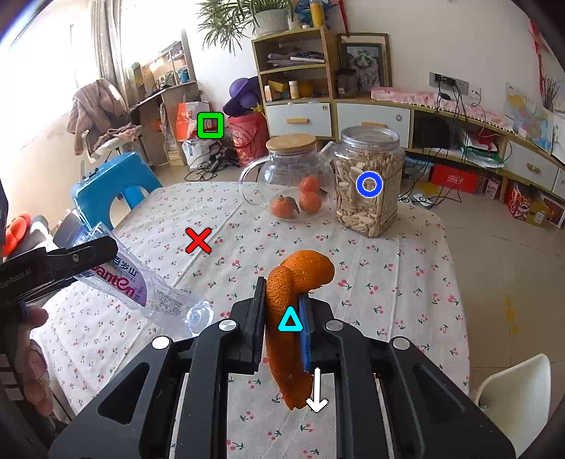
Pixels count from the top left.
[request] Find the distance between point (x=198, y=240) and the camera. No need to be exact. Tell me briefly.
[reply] 367 mm or so.
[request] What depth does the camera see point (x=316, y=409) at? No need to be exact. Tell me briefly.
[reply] Close to 155 mm.
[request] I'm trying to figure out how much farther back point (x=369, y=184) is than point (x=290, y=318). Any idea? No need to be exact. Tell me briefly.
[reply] Looks like 183 mm.
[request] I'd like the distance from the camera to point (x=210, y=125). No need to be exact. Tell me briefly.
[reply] 1561 mm from the camera.
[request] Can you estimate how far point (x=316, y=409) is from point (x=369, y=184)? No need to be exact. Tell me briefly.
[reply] Approximately 279 mm.
